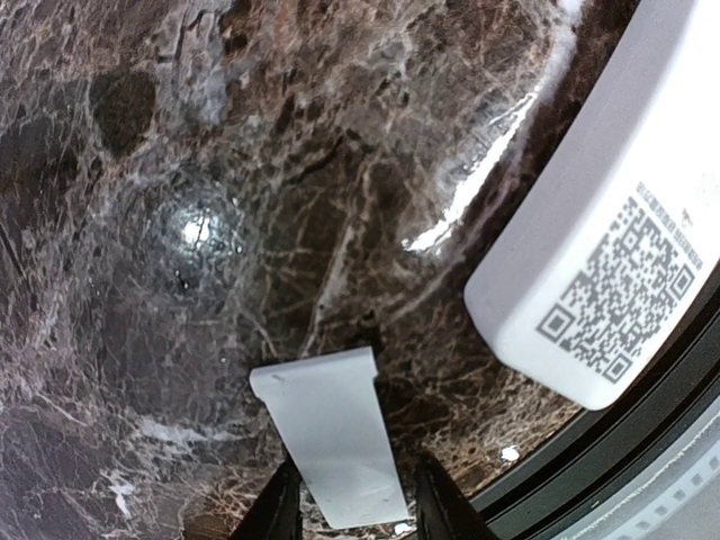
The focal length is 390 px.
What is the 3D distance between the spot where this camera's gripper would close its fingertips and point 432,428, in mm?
24

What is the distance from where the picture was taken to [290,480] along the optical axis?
7.9 centimetres

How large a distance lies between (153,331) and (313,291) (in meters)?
0.038

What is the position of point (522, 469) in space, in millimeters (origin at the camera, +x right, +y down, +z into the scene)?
(50, 58, 95)

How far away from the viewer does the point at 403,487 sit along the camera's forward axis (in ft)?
0.314

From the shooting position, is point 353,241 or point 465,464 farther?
point 465,464

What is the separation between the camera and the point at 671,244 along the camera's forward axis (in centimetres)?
4.8

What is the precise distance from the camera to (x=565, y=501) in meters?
0.103

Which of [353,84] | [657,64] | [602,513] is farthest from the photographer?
[602,513]

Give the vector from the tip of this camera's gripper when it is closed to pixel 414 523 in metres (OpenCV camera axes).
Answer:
(0.018, 0.026, 0.011)

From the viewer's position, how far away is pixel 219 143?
0.208ft

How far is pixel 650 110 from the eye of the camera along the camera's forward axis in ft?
0.133

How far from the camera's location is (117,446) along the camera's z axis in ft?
0.302

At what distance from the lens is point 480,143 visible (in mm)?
64

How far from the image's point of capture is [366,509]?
9.4cm

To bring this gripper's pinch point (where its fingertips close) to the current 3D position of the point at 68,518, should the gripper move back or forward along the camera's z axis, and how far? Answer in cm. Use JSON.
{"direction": "forward", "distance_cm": 2.1}

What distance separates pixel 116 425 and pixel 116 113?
81 mm

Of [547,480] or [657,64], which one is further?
[547,480]

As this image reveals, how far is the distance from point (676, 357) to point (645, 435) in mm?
31

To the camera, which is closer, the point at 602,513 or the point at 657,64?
the point at 657,64

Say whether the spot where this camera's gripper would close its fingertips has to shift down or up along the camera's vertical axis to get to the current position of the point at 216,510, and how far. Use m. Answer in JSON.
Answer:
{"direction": "down", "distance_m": 0.022}

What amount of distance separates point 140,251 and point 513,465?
110mm

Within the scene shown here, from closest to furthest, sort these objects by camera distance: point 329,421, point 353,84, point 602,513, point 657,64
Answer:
point 657,64
point 353,84
point 329,421
point 602,513

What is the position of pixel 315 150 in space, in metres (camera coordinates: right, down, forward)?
(-0.006, -0.021, 0.064)

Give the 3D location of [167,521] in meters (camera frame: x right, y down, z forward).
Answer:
(-0.065, 0.088, 0.106)
